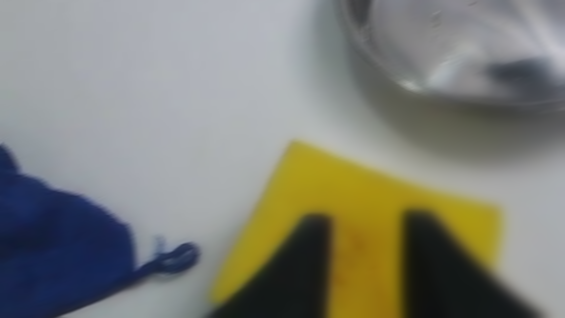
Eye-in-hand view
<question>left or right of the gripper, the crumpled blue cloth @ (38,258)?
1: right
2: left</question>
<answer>2</answer>
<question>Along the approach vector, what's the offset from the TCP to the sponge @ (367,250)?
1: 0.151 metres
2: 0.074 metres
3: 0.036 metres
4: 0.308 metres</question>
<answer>1</answer>
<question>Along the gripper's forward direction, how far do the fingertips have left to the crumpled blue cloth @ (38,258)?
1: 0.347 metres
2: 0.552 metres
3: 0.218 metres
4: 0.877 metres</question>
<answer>3</answer>
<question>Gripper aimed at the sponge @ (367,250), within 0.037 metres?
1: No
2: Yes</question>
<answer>1</answer>
